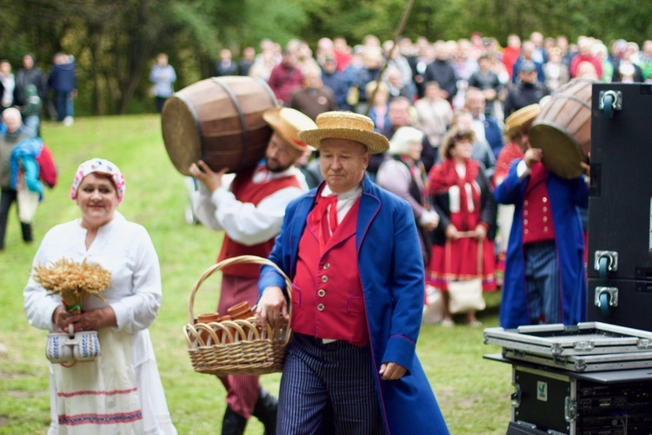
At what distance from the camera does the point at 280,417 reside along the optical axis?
24.5 feet

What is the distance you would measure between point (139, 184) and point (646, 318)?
24413 millimetres

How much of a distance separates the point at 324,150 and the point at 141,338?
1.92 meters

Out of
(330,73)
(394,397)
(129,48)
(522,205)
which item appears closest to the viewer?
(394,397)

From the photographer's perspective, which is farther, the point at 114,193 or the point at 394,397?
the point at 114,193

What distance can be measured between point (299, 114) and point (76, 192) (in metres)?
1.67

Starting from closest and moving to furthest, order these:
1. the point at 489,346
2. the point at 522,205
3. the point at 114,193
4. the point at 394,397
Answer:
1. the point at 394,397
2. the point at 114,193
3. the point at 522,205
4. the point at 489,346

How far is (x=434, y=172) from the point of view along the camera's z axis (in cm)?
1814

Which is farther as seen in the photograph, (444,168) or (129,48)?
(129,48)

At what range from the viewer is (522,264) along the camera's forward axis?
11.3 m

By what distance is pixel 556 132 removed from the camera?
1002cm

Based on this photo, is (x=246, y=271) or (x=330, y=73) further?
(x=330, y=73)

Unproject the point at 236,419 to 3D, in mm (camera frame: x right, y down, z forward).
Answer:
(-550, 1236, 9767)

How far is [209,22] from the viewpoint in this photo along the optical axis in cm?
6625

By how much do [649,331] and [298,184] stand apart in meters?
2.75

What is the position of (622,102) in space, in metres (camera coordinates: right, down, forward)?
(1.47, -0.57, 7.89)

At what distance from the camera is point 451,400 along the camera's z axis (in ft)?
41.1

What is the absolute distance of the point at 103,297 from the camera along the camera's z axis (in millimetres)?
8388

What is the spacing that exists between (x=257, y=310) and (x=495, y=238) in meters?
13.6

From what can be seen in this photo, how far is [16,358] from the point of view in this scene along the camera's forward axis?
16.1m

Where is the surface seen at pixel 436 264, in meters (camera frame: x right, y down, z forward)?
(1.28, 0.54, 18.42)

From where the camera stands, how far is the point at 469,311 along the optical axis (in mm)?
18335

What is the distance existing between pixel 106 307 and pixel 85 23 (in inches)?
2273
